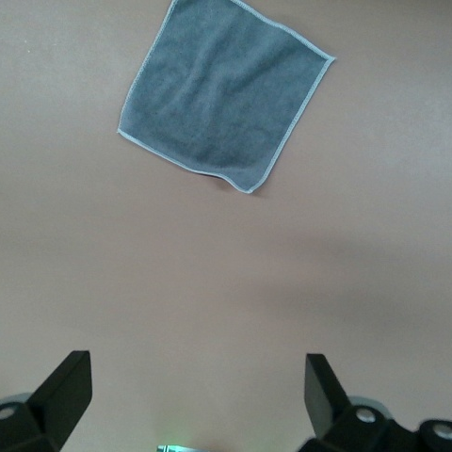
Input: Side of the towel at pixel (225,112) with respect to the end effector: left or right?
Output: Right
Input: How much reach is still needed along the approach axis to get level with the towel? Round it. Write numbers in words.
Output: Thirty-eight centimetres
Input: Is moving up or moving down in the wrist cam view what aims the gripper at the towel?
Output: Up
